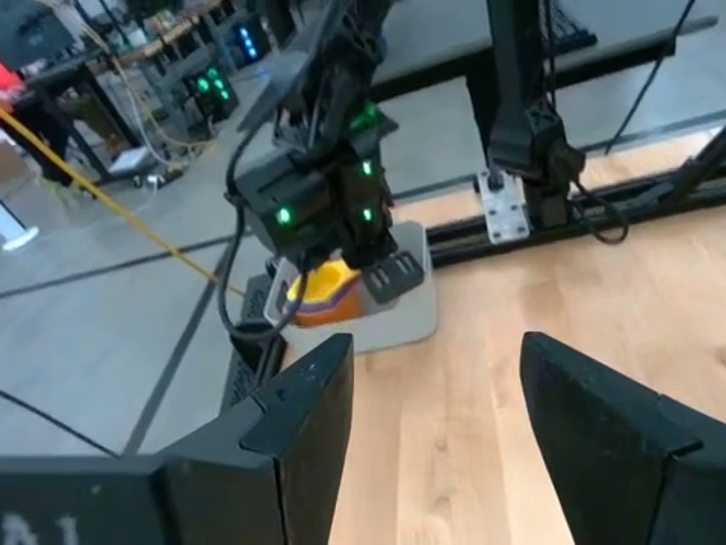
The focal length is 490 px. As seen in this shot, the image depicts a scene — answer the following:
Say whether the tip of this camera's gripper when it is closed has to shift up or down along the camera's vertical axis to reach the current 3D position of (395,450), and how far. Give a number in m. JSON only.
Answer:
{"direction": "down", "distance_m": 0.150}

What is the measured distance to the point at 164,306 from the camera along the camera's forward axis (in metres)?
2.496

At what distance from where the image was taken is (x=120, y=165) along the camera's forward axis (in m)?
4.122

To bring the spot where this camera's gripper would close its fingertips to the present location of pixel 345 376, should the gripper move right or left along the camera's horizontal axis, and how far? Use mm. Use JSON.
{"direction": "left", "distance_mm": 20}

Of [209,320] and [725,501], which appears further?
[209,320]

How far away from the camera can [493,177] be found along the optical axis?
72.0cm

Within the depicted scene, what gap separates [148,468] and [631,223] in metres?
0.650

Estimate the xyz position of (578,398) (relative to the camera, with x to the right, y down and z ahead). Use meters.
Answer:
(0.035, 0.020, 0.077)

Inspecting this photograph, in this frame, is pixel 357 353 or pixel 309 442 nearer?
pixel 309 442

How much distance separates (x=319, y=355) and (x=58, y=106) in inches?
177.34

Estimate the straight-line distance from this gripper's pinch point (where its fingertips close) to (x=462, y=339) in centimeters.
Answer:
44.6

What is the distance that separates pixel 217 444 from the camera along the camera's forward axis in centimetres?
6.1

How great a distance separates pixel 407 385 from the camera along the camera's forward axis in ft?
1.705

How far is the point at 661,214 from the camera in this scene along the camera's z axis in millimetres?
567

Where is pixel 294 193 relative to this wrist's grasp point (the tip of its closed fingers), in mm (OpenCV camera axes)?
(-74, -86, 305)

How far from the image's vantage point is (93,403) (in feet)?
6.836

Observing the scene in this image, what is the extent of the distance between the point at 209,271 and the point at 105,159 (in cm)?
238.8

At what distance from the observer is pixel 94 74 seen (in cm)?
383.8

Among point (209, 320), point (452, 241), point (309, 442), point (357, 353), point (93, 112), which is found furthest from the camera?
point (93, 112)

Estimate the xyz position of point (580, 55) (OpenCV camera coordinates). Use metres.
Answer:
(0.391, -0.390, 0.855)

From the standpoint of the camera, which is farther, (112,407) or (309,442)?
(112,407)

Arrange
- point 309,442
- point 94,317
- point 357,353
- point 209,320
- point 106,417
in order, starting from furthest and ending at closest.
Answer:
1. point 94,317
2. point 209,320
3. point 106,417
4. point 357,353
5. point 309,442

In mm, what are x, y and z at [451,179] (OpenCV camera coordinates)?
(449, -468, 2449)

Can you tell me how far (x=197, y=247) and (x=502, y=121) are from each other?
2.587 m

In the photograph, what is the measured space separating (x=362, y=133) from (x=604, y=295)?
0.315 meters

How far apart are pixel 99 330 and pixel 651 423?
2835mm

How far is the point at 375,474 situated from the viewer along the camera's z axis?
45.3 cm
